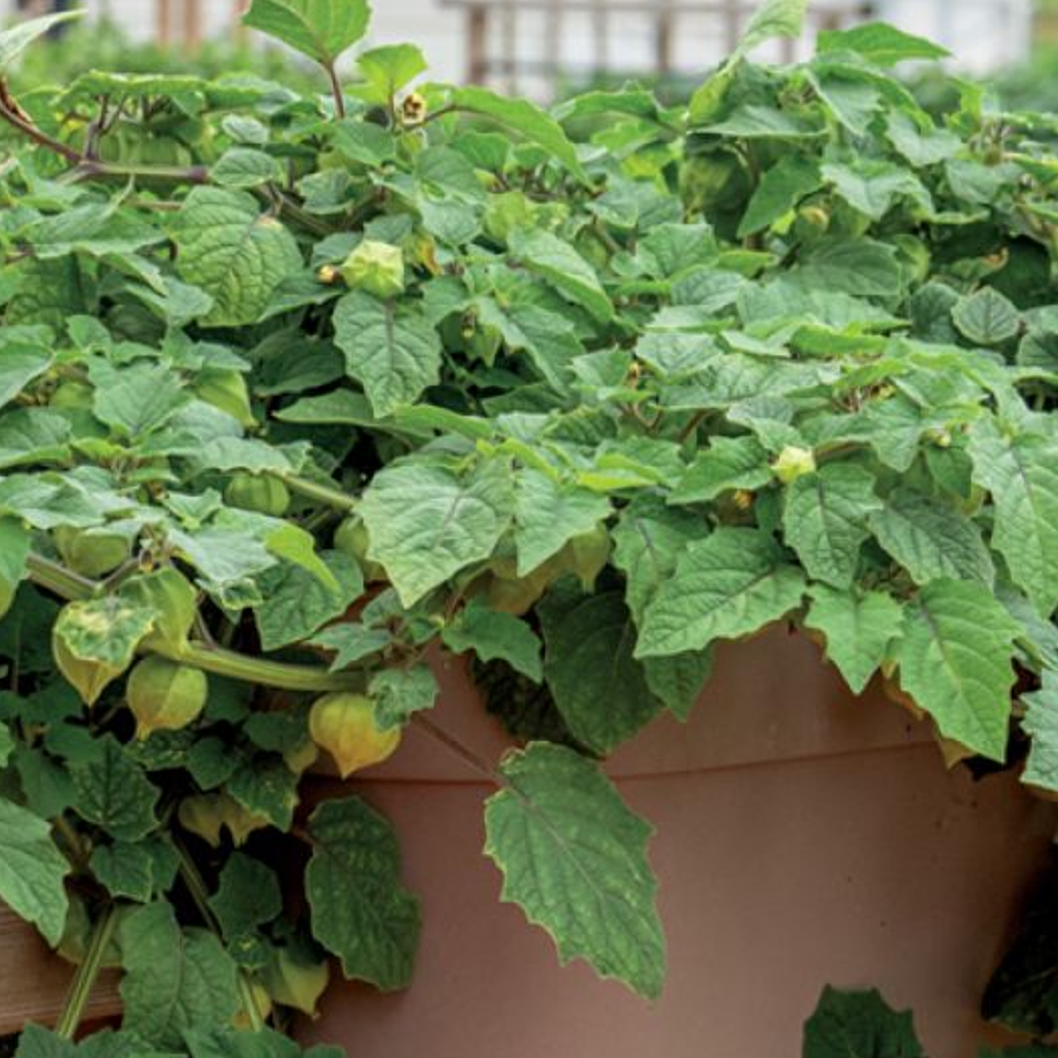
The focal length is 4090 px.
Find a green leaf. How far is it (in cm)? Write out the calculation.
Pixel: (578, 863)
Edge pixels: (515, 750), (651, 998)
Apparent size = sqrt((651 - 515)^2 + (998 - 750)^2) = 283 px
Actual size ≈ 8.9 cm
Distance = focal length * actual size / apparent size = 4090 * 8.9 / 283 = 128.6 cm
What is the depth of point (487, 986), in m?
1.361
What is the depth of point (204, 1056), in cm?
128.5
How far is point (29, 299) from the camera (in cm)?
136.2
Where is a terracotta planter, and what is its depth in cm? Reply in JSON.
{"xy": [717, 1054], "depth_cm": 140.2}
